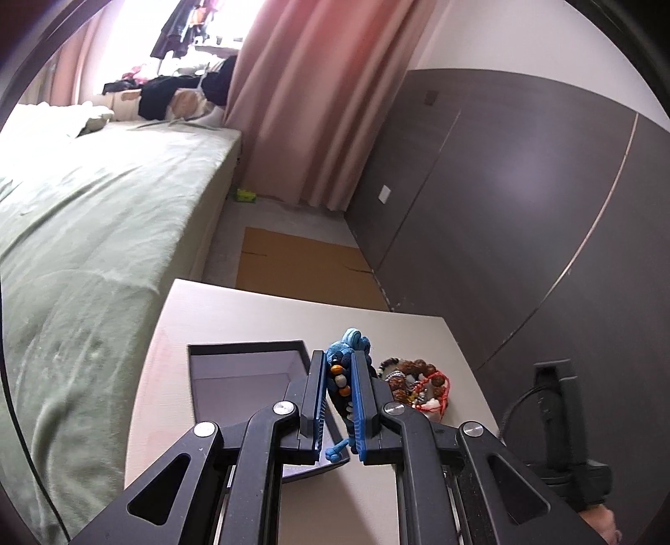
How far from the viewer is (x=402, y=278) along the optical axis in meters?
1.087

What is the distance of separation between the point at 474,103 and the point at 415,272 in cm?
76.3

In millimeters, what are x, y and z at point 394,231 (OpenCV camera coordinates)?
(271, -284, 1184)

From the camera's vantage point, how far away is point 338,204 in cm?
161.8

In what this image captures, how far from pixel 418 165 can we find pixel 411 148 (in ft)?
0.457

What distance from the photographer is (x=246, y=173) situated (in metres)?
1.373

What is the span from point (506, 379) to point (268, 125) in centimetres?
156.9

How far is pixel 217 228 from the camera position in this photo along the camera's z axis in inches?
45.15

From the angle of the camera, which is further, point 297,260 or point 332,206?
point 332,206

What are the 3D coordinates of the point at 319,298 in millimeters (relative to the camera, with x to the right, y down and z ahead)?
(-69, 27, 1031)

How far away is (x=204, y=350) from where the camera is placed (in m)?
0.181

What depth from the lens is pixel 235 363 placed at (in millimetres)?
207

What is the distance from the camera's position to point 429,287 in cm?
92.0

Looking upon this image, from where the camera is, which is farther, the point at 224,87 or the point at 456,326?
the point at 224,87

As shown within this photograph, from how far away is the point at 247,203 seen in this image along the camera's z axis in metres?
1.427

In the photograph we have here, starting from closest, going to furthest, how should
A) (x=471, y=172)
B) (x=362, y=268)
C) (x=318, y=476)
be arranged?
(x=318, y=476), (x=471, y=172), (x=362, y=268)

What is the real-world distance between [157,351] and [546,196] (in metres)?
0.860
